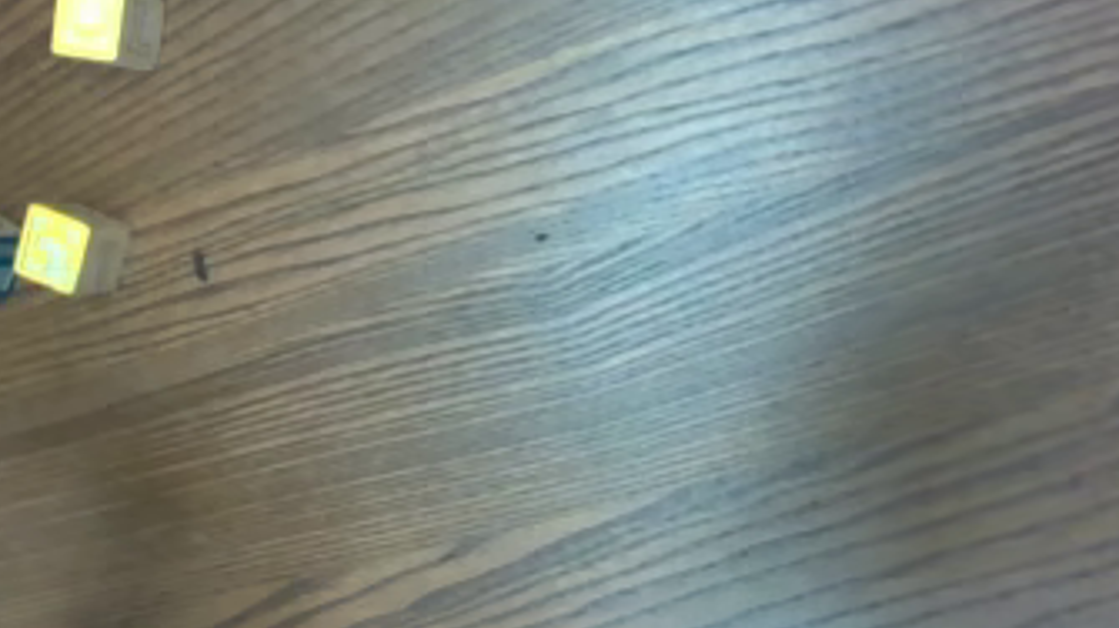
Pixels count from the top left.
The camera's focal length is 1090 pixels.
The small wooden block near (75, 242) measures 4.0cm across.
The camera's distance to the small wooden block near (75, 242) comes out to 42.5cm.
